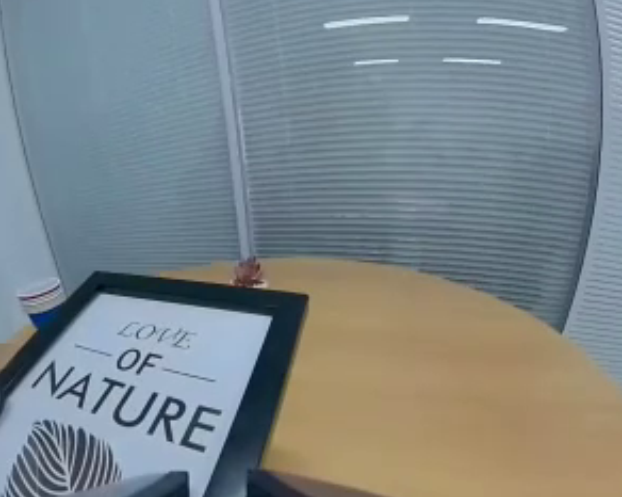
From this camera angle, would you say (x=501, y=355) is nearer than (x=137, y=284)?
No

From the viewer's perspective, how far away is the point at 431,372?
0.394 metres

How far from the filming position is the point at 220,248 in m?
1.151

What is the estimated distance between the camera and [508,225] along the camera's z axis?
96.6cm

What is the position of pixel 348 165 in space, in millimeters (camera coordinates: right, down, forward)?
(116, -250, 1009)

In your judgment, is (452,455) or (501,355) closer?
(452,455)

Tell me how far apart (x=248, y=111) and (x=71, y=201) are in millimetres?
912

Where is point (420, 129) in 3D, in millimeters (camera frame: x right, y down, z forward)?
(318, -340, 944)

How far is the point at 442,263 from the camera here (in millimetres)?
1037

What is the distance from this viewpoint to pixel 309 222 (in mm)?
1079

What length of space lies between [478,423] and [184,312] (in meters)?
0.326

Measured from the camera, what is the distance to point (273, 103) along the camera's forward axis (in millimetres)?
988

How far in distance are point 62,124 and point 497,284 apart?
5.724ft

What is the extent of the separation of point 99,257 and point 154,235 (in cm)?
36.4

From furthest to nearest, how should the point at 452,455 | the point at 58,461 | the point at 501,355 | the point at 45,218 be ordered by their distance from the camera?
the point at 45,218
the point at 501,355
the point at 452,455
the point at 58,461

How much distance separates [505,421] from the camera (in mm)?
311

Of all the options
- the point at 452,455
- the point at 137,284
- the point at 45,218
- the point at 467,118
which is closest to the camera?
the point at 137,284

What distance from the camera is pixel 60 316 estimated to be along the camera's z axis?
157 millimetres

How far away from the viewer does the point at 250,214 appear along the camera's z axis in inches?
43.37

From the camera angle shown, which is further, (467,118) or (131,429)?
(467,118)

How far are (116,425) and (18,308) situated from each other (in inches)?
67.73

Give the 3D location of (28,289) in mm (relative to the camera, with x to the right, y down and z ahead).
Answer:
(-447, 49, 384)

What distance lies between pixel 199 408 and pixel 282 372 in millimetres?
40
